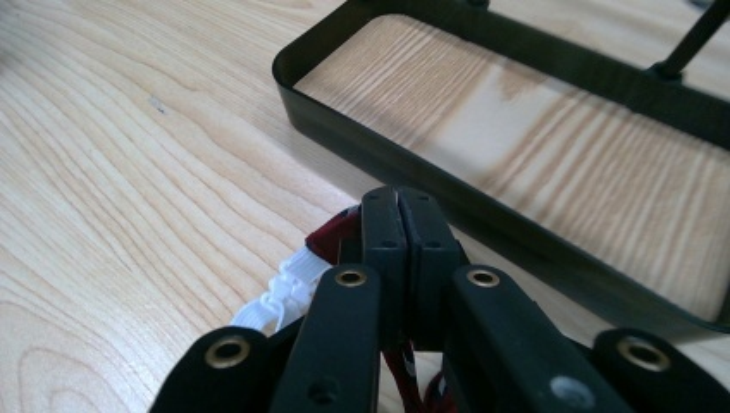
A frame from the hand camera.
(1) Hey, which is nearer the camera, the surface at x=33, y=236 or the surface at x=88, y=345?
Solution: The surface at x=88, y=345.
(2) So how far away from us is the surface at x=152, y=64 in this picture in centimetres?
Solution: 21.9 cm.
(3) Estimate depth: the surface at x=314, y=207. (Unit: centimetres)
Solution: 16.5 cm.
